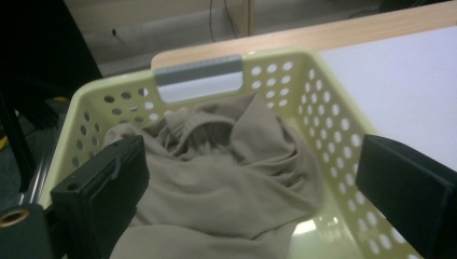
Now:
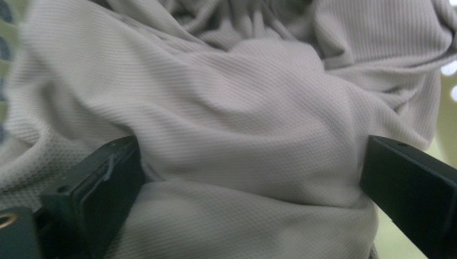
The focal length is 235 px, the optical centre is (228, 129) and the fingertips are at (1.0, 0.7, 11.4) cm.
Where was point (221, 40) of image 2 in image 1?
[187, 157]
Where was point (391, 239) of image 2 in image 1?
out of view
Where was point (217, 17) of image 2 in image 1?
[186, 147]
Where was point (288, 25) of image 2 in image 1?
[225, 146]
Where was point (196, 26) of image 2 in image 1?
[176, 152]
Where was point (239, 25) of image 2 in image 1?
[198, 149]
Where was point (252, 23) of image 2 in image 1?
[204, 147]
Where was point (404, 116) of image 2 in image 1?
[293, 188]
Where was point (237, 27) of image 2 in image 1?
[197, 150]
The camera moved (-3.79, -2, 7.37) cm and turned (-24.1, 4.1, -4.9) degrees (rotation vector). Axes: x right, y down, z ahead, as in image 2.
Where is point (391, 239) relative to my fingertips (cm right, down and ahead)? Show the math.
In image 1: out of view, so can't triangulate
Estimated depth ≈ 11.7 cm
Right of the camera = (x - centre x) * depth / focal length = (391 - 228) * 11.7 / 235 = 8.1 cm
Down from the camera = (y - centre y) * depth / focal length = (239 - 129) * 11.7 / 235 = 5.5 cm
Offset = (right, down, depth) - fingertips = (8.1, 5.5, 11.7) - (1.0, 0.7, 11.4) = (7.1, 4.8, 0.3) cm
Between the fingers? no
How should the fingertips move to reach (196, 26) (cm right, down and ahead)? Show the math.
In image 1: (176, 152)
Lens distortion: small
Corrected for the turn = (176, 152) rotated by (24.1, -4.1, 4.9) degrees = (157, 44)
Parallax in x = 157 - 196 = -39 px
Pixels from centre = 157 - 228 = -71 px
Depth = (focal length * move right - pixels from centre * move ahead) / parallax = (235 * (-3.79) - (-71) * 7.37) / (-39) = (-890.65 - (-523.27)) / (-39) = -367.38 / (-39) = 9.4 cm
Right of the camera = (x - centre x) * depth / focal length = (196 - 228) * 9.4 / 235 = -1.3 cm
Down from the camera = (y - centre y) * depth / focal length = (26 - 129) * 9.4 / 235 = -4.1 cm
Offset = (right, down, depth) - fingertips = (-1.3, -4.1, 9.4) - (1.0, 0.7, 11.4) = (-2.3, -4.8, -2.0) cm
Between the fingers? no
